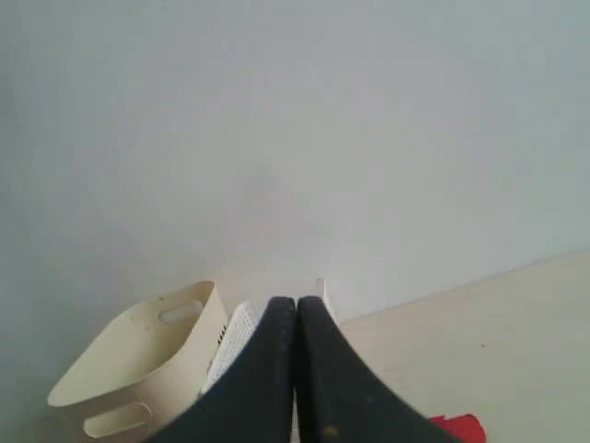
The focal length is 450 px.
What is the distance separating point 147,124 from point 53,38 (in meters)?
0.161

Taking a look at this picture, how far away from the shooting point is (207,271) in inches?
27.80

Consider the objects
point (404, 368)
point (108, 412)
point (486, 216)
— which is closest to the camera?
point (108, 412)

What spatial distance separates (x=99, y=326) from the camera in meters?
0.751

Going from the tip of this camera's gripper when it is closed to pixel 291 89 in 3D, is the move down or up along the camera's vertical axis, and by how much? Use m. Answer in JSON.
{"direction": "up", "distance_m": 0.187}

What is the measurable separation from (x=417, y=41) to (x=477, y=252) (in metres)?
0.307

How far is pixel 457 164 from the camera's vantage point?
0.623 metres

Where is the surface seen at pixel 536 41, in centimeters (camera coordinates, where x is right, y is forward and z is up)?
(30.3, 57.0, 20.1)

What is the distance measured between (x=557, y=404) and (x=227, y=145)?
1.586 ft

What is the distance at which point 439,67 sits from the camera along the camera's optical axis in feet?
1.929

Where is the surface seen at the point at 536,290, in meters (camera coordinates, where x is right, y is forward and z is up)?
(0.320, 0.603, -0.114)

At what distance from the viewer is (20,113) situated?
652 mm

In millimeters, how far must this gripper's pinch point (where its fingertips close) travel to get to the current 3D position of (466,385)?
447

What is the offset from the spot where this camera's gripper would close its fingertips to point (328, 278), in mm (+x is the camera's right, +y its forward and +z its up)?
(52, 571, -80)

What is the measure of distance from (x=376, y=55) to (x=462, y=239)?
285mm

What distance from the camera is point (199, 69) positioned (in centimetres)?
61.3

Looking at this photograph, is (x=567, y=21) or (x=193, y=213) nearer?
(x=567, y=21)

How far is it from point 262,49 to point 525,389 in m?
0.494

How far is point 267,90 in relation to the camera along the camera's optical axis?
0.614 metres

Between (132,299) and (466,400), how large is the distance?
0.509 m

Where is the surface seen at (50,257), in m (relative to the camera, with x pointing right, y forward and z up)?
(-0.380, 0.717, -0.085)

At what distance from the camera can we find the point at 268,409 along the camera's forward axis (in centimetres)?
6.9

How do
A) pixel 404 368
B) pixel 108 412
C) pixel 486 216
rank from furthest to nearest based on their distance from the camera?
pixel 486 216, pixel 404 368, pixel 108 412

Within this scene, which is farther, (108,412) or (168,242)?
(168,242)

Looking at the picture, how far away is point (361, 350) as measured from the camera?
624mm

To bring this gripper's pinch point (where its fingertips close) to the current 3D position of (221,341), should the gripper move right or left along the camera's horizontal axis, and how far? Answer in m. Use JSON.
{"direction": "left", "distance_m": 0.099}

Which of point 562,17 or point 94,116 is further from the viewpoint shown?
point 94,116
